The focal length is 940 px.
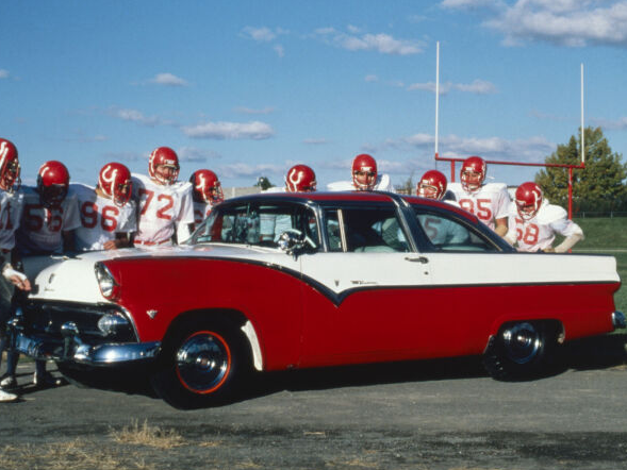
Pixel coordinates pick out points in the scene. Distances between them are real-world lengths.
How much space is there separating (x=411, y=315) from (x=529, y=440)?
1901 millimetres

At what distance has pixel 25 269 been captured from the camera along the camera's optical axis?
767 cm

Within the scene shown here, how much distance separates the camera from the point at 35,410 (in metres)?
6.79

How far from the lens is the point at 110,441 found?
574 cm

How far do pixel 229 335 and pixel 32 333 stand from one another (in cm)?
156

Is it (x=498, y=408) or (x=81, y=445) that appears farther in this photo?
(x=498, y=408)

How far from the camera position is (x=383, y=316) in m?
7.51

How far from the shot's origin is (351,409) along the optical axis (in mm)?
6943

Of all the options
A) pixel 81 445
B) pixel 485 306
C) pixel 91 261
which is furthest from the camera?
pixel 485 306

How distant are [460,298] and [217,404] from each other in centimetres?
230

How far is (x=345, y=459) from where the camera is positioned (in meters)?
5.38

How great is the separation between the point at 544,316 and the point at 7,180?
472 centimetres

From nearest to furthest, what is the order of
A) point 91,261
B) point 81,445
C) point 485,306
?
1. point 81,445
2. point 91,261
3. point 485,306

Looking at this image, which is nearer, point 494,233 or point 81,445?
point 81,445

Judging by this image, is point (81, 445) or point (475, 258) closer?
point (81, 445)

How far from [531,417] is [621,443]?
92 centimetres

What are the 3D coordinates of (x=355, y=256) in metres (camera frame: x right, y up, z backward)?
(0.33, -0.17, -7.43)

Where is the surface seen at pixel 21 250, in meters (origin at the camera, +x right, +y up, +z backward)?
(-2.57, -0.14, -8.24)

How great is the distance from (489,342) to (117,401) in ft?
10.5

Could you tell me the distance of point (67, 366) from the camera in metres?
7.99

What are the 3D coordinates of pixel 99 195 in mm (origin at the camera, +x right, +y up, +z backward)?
(-2080, 388, -9104)

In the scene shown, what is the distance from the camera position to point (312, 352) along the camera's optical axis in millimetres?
7171

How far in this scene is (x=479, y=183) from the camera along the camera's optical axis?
1176cm
